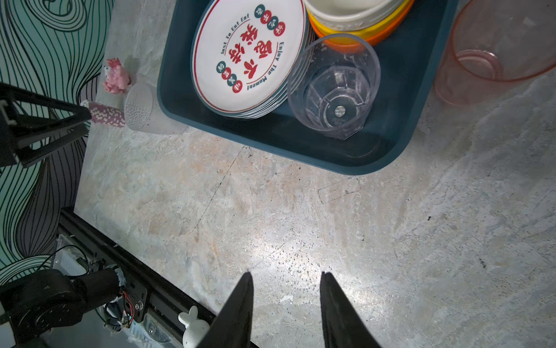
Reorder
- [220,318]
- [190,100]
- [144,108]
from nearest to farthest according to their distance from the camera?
[220,318]
[144,108]
[190,100]

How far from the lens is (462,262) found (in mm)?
207

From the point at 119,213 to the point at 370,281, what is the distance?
20.60 inches

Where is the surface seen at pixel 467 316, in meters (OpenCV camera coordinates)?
(0.188, 0.142, 0.203)

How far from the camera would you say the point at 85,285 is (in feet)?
1.169

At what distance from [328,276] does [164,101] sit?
0.326m

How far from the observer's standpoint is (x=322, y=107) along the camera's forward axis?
0.860ft

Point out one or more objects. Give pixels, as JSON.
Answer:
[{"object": "pinkish glass", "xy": [496, 51]}]

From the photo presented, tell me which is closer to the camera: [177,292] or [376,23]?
[376,23]

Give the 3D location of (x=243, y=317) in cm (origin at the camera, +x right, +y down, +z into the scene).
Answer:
(-1.4, 4.6, 6.6)

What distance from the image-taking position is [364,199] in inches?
9.71

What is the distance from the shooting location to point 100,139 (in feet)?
1.607

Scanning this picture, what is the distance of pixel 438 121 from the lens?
0.723ft

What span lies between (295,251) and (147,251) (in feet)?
1.067

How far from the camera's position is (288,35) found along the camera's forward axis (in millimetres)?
263

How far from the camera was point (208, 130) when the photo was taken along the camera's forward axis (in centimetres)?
25.7

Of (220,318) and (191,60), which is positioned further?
(191,60)

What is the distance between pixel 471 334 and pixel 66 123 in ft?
1.666
